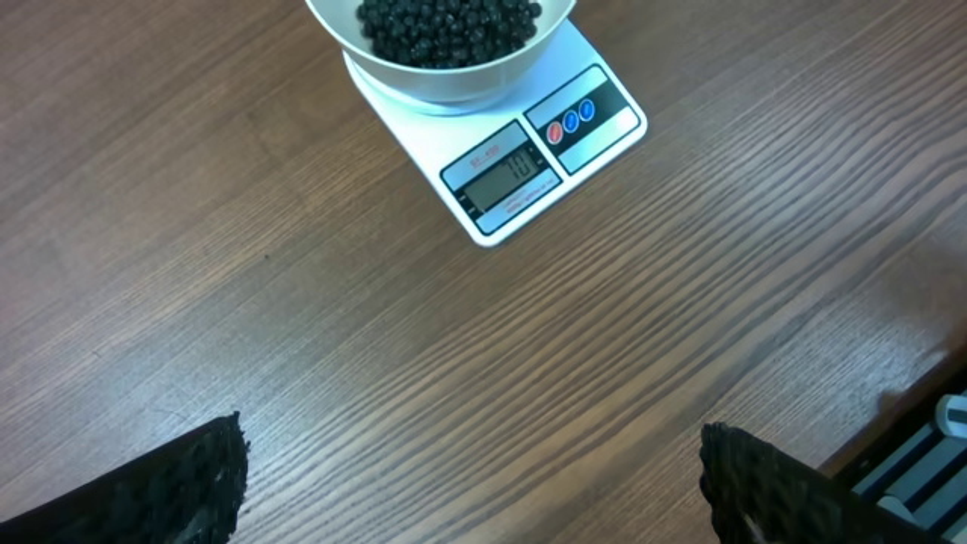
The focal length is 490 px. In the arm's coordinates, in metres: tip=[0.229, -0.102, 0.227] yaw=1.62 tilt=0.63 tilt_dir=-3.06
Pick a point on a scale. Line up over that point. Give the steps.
Scale: pixel (505, 151)
Spot straight below the gripper: (490, 386)
Offset right in the picture ≈ 0.009 m
Offset up in the picture ≈ 0.157 m
Picture right, in the arm's axes = (cos(yaw), sin(yaw)) = (cos(1.62), sin(1.62)) = (-0.049, 0.999)
Picture up, in the arm's axes = (-sin(yaw), cos(yaw)) = (-0.999, -0.049)
Move = offset right × picture right + offset up × picture up = 0.009 × (-0.049, 0.999) + 0.157 × (-0.999, -0.049) = (-0.157, 0.001) m
Target = tip + move = (0.229, -0.102) + (-0.157, 0.001) = (0.072, -0.101) m
Length of the move = √((-0.157)² + 0.001²) = 0.157 m
Lined up already (within 0.02 m)? 0.157 ≥ 0.02, so no
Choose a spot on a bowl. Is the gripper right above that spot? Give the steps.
Bowl: pixel (458, 85)
Spot straight below the gripper: (490, 386)
Offset right in the picture ≈ -0.019 m
Offset up in the picture ≈ 0.168 m
Picture right, in the arm's axes = (cos(yaw), sin(yaw)) = (cos(1.62), sin(1.62)) = (-0.049, 0.999)
Picture up, in the arm's axes = (-sin(yaw), cos(yaw)) = (-0.999, -0.049)
Move = offset right × picture right + offset up × picture up = -0.019 × (-0.049, 0.999) + 0.168 × (-0.999, -0.049) = (-0.167, -0.027) m
Target = tip + move = (0.229, -0.102) + (-0.167, -0.027) = (0.062, -0.129) m
Length of the move = √((-0.167)² + (-0.027)²) = 0.169 m
Lined up (within 0.02 m)? 0.169 ≥ 0.02, so no
